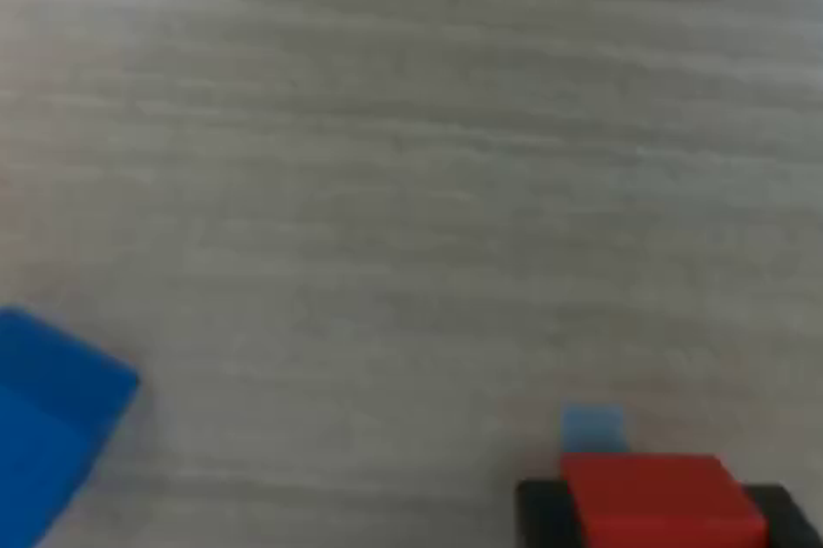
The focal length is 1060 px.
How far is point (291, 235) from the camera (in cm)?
17.5
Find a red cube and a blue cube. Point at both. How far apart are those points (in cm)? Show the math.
Red cube: pixel (669, 522), depth ≈ 14.4 cm
Blue cube: pixel (11, 413), depth ≈ 15.0 cm
Offset across the image ≈ 9.2 cm
Depth offset = 15.0 - 14.4 = 0.6 cm
Straight-line distance = sqrt(offset across the image^2 + depth offset^2) = sqrt(9.2^2 + 0.6^2) = 9.2 cm
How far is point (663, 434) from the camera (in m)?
0.180
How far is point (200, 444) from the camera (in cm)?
17.9
